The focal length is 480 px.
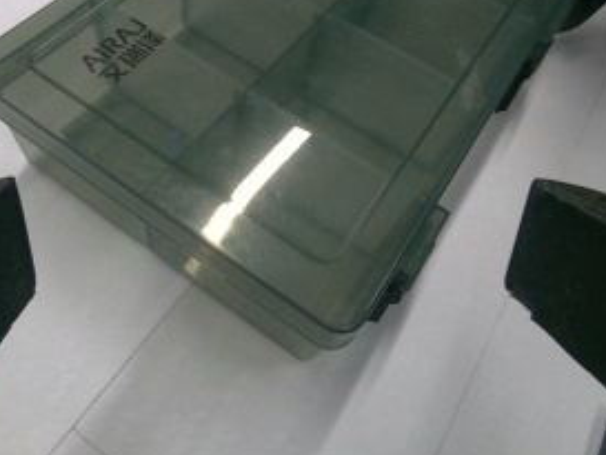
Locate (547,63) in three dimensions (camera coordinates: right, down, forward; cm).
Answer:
(11.6, -7.9, 25.0)

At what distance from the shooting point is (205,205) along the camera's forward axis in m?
0.126

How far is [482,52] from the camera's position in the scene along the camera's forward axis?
17.1 cm

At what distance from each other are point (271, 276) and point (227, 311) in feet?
0.148

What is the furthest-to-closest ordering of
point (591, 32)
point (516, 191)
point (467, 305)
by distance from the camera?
point (591, 32), point (516, 191), point (467, 305)

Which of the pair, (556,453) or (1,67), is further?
(556,453)

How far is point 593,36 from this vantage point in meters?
0.266

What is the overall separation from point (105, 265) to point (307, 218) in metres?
0.074

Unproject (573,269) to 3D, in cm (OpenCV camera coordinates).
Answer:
(4.3, 0.7, 8.3)

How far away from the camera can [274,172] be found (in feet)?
0.448

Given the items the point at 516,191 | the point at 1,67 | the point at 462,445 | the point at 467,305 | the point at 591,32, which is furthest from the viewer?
the point at 591,32

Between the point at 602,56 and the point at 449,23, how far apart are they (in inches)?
4.12

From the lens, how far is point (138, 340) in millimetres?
147

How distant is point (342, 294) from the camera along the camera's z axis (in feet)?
0.396

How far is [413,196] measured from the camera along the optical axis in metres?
0.140

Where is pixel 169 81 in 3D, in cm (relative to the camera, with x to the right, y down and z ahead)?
(-4.1, -4.5, 14.5)

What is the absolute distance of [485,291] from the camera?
0.181 metres

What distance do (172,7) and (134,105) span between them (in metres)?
0.087

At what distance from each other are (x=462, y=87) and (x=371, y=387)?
100 mm

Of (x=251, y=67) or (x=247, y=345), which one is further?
(x=251, y=67)

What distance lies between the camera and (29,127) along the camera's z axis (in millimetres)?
130

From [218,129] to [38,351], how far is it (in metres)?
0.088
